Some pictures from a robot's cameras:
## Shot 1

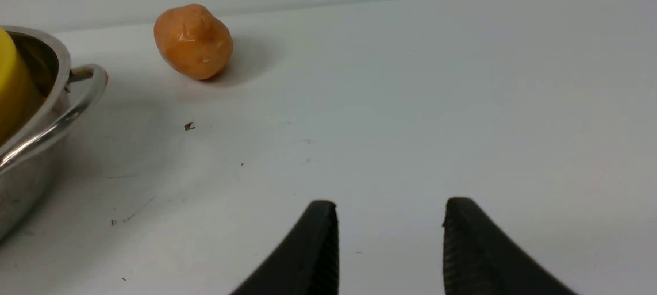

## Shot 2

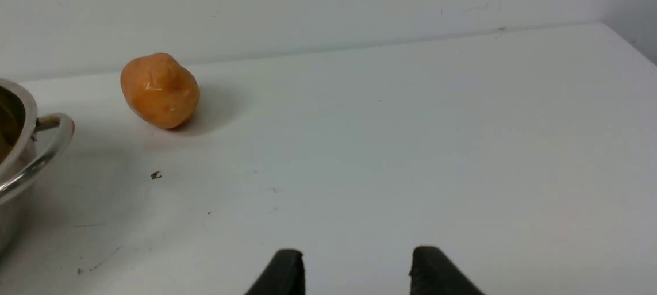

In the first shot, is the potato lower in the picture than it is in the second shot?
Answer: no
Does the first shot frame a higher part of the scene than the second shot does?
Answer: no
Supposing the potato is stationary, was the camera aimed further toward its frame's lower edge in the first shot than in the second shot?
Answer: yes
